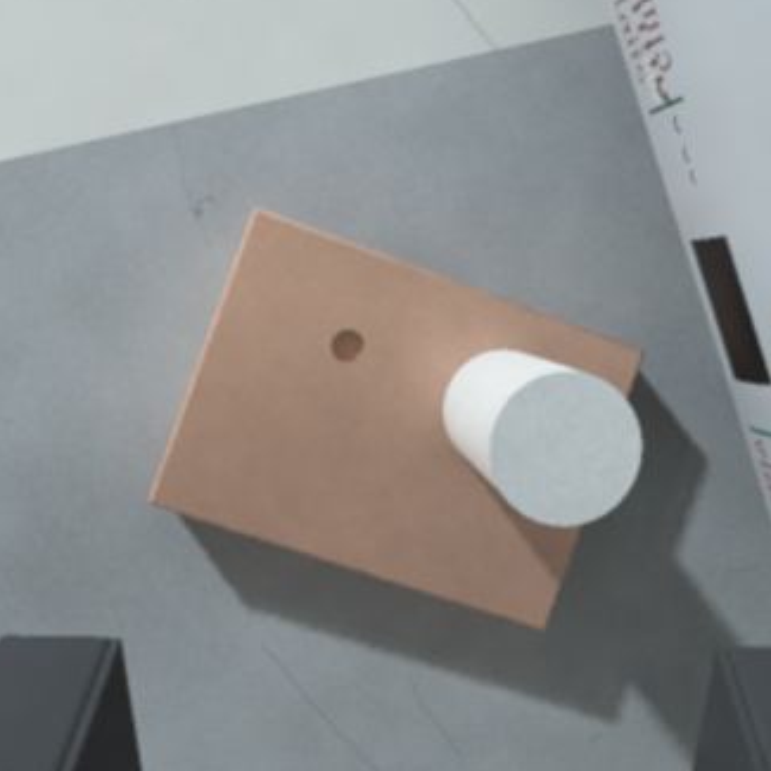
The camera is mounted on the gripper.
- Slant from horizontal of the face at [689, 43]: 70 deg
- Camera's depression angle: 82 deg
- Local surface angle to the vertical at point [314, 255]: 90 deg
